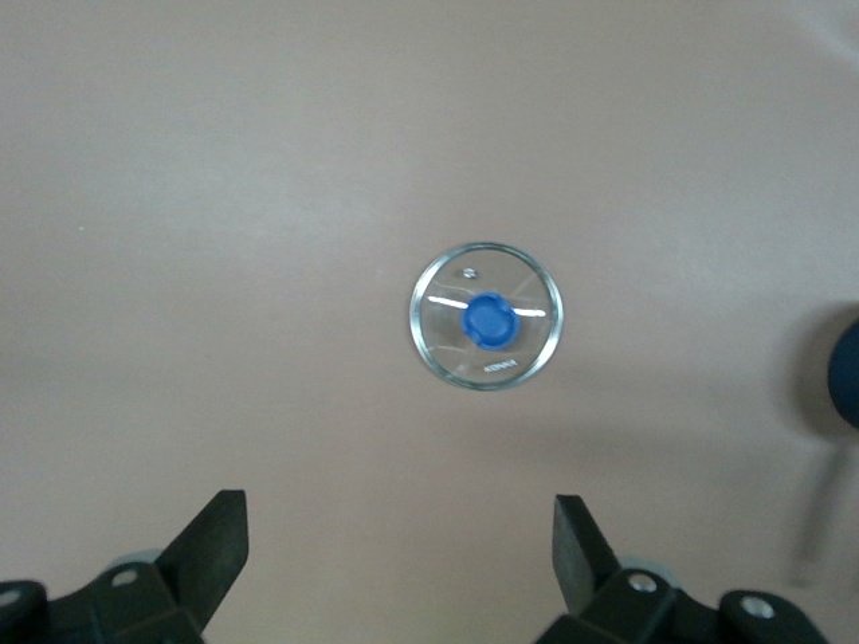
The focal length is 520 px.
Q: The gripper tips — how far from the lid seen at (487,314)?
A: ~40.2 centimetres
